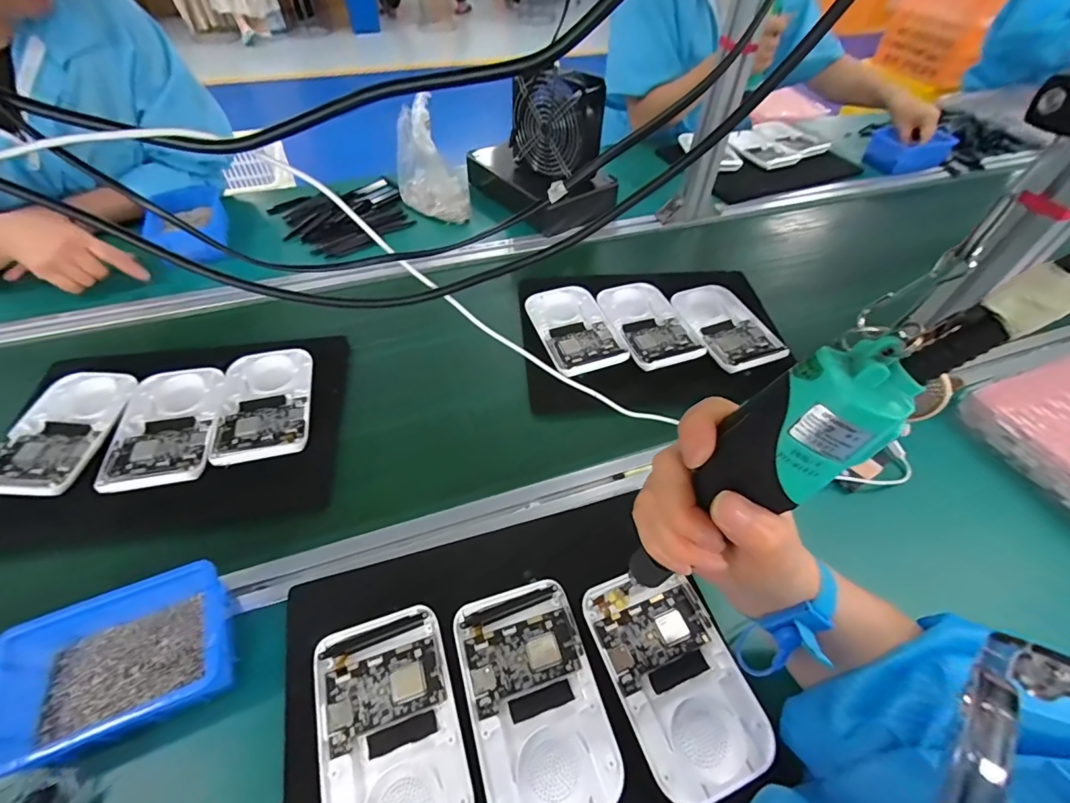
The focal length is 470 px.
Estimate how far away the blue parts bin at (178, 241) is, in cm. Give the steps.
Edges: (141, 227), (228, 227)
Real size ≈ 13.6 cm
Size in pixels = 228 - 141 = 87 px
Distance from the camera = focal length * real size / size in pixels = 470 * 13.6 / 87 = 73.5 cm
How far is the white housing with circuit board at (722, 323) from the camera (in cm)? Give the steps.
Edges: (686, 290), (762, 365)
Real size ≈ 14.3 cm
Size in pixels = sqrt((762 - 686)^2 + (365 - 290)^2) = 107 px
Distance from the camera = focal length * real size / size in pixels = 470 * 14.3 / 107 = 62.8 cm
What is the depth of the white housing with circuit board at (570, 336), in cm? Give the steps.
Edges: (552, 289), (596, 370)
Real size ≈ 12.1 cm
Size in pixels = sqrt((596 - 552)^2 + (370 - 289)^2) = 92 px
Distance from the camera = focal length * real size / size in pixels = 470 * 12.1 / 92 = 61.8 cm
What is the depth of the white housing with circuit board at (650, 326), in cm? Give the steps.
Edges: (616, 286), (678, 363)
Real size ≈ 13.3 cm
Size in pixels = sqrt((678 - 616)^2 + (363 - 286)^2) = 99 px
Distance from the camera = focal length * real size / size in pixels = 470 * 13.3 / 99 = 63.1 cm
